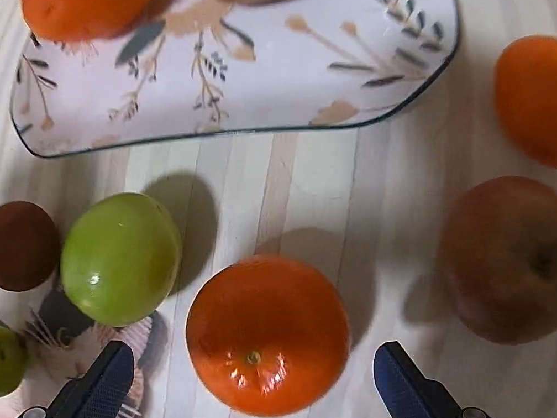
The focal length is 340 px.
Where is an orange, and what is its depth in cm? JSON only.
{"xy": [268, 332], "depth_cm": 11.1}
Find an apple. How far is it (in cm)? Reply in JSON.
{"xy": [121, 255], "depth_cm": 13.1}
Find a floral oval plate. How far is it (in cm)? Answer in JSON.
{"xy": [345, 53], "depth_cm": 14.1}
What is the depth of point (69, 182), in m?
0.20
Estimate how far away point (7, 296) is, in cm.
22.0
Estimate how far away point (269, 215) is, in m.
0.16
